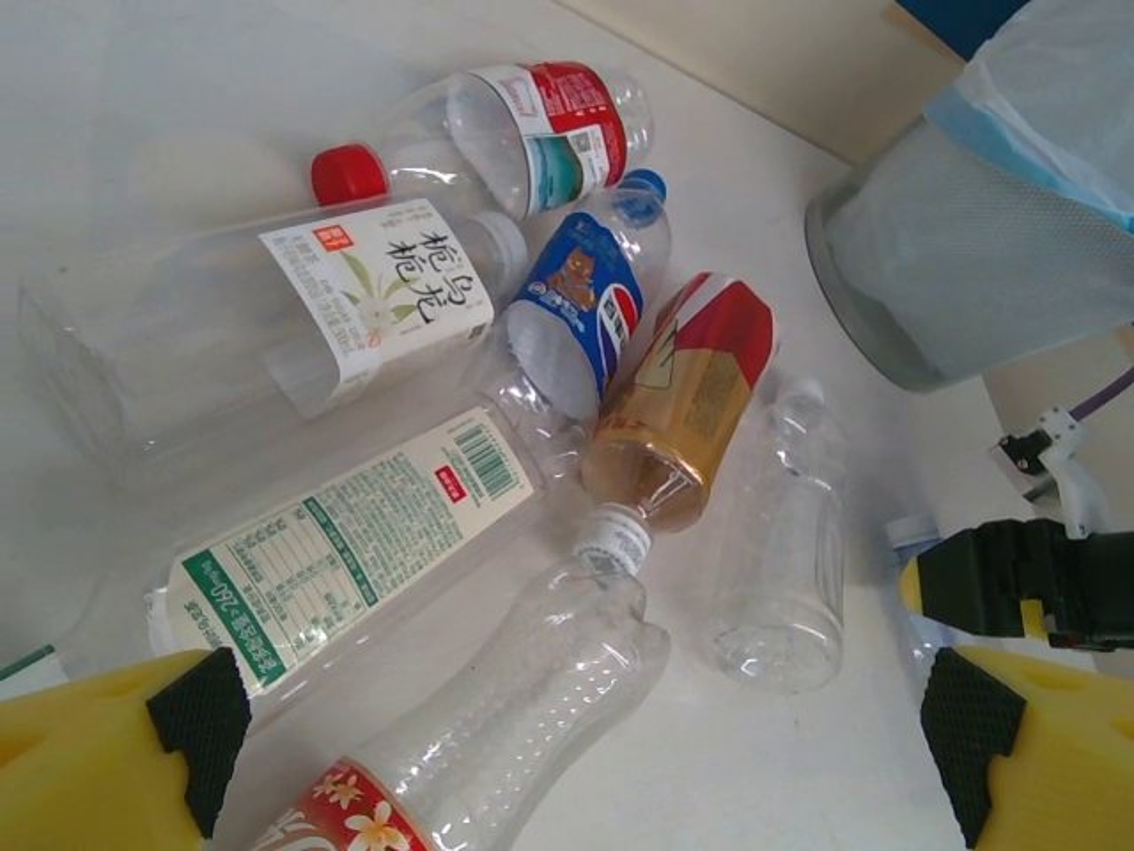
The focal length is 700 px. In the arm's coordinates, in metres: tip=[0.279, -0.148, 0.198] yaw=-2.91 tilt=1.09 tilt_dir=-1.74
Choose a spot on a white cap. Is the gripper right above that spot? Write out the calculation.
White cap: at (502, 229)
Going straight down, the gripper lands at: (243, 760)
Gap right in the image ~ 0.056 m
Gap up in the image ~ 0.222 m
Image right, in the arm's axes = (cos(yaw), sin(yaw)) = (cos(-2.91), sin(-2.91)) = (-0.973, -0.230)
Image up, in the arm's axes = (-sin(yaw), cos(yaw)) = (0.230, -0.973)
Move = gap right * image right + gap up * image up = 0.056 * (-0.973, -0.230) + 0.222 * (0.230, -0.973) = (-0.003, -0.229) m
New position = tip + move = (0.279, -0.148) + (-0.003, -0.229) = (0.276, -0.377) m
Length of the move = sqrt((-0.003)**2 + (-0.229)**2) = 0.229 m
Lined up (within 0.02 m)? 0.229 >= 0.02, so no
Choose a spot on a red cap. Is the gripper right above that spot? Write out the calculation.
Red cap: at (348, 172)
Going straight down, the gripper lands at: (243, 760)
Gap right in the image ~ -0.014 m, after correcting for the viewing angle (in raw pixels, the point is right of the landing spot)
Gap up in the image ~ 0.220 m
Image right, in the arm's axes = (cos(yaw), sin(yaw)) = (cos(-2.91), sin(-2.91)) = (-0.973, -0.230)
Image up, in the arm's axes = (-sin(yaw), cos(yaw)) = (0.230, -0.973)
Move = gap right * image right + gap up * image up = -0.014 * (-0.973, -0.230) + 0.220 * (0.230, -0.973) = (0.064, -0.211) m
New position = tip + move = (0.279, -0.148) + (0.064, -0.211) = (0.343, -0.359) m
Length of the move = sqrt(0.064**2 + (-0.211)**2) = 0.220 m
Lined up (within 0.02 m)? 0.220 >= 0.02, so no
